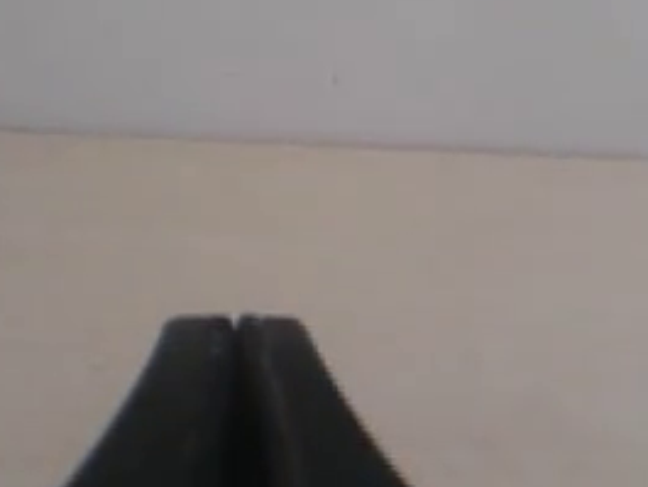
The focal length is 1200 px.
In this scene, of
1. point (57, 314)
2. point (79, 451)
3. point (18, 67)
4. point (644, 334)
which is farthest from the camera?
point (18, 67)

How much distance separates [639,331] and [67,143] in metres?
0.328

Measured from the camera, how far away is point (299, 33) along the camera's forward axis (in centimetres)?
70.3

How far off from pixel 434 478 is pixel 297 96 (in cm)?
30.4

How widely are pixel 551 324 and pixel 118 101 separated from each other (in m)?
0.277

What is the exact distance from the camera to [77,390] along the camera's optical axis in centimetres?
49.5

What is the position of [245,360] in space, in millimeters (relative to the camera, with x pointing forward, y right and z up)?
(106, -7, -10)

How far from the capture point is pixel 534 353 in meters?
0.576

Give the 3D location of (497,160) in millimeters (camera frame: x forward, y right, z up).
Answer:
(768, 109, 53)

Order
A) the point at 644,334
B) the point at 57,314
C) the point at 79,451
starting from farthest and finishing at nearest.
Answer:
the point at 644,334
the point at 57,314
the point at 79,451

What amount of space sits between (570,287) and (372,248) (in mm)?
102

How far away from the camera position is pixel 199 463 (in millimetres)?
90

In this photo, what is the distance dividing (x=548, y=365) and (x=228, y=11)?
0.270 metres

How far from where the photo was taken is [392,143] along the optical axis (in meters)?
0.760

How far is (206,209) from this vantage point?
0.648 m

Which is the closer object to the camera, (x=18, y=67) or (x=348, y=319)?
(x=348, y=319)

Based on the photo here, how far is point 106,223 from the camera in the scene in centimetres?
61.5

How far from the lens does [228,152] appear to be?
714 mm

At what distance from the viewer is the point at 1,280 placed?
55.4 centimetres

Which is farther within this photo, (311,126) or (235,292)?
(311,126)

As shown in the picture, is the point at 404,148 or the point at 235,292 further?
the point at 404,148

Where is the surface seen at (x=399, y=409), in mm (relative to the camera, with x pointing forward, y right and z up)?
(520, 31, -68)

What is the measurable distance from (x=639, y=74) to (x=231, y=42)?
266mm
